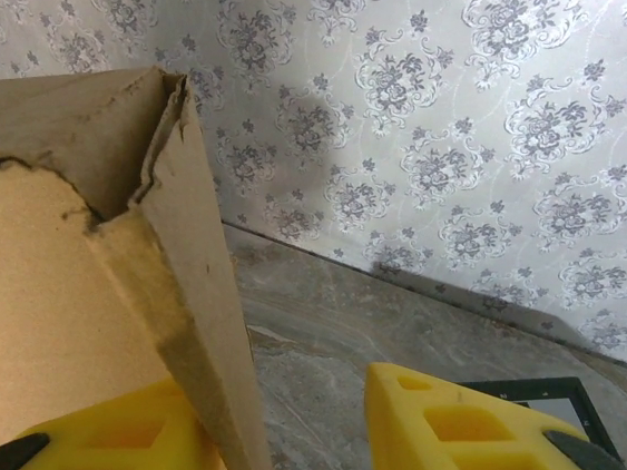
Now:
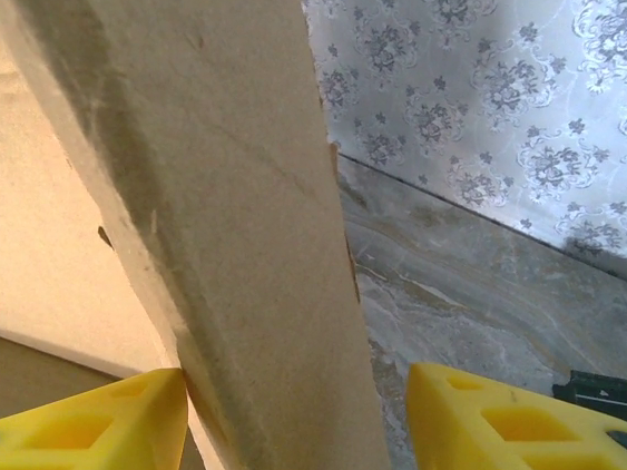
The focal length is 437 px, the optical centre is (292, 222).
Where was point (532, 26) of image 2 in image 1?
[323, 76]
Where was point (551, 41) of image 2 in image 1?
[340, 90]
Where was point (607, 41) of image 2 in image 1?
[382, 93]
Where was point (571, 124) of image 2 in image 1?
[364, 162]
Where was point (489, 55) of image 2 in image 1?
[289, 100]
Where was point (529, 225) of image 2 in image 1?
[341, 254]
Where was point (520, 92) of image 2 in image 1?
[320, 135]
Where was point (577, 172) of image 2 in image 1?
[374, 204]
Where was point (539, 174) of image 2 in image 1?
[344, 207]
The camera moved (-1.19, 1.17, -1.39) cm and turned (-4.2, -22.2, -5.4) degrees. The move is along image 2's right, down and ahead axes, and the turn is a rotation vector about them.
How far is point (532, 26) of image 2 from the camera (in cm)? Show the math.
Match in image 1: (323, 76)
Lens distortion: small
With the camera's turn undone = (323, 76) rotated by (4.2, 22.2, 5.4) degrees = (530, 32)
Shift in y = 32 - 26 = 6 px, too small to triangulate
Depth ≈ 31.1 cm
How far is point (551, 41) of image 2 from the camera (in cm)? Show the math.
Match in image 1: (340, 90)
Lens distortion: small
With the camera's turn undone = (340, 90) rotated by (4.2, 22.2, 5.4) degrees = (550, 47)
Shift in y = 47 - 41 = 6 px, too small to triangulate
Depth ≈ 31.0 cm
